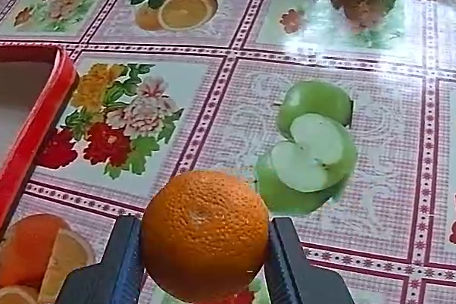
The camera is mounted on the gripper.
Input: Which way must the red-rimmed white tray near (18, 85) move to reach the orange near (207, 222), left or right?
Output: Right.
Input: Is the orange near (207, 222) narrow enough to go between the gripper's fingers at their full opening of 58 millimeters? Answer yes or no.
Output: Yes.
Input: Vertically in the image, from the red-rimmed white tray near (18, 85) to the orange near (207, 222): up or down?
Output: Down.
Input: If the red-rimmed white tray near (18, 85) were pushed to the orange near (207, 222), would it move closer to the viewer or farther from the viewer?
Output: Closer.
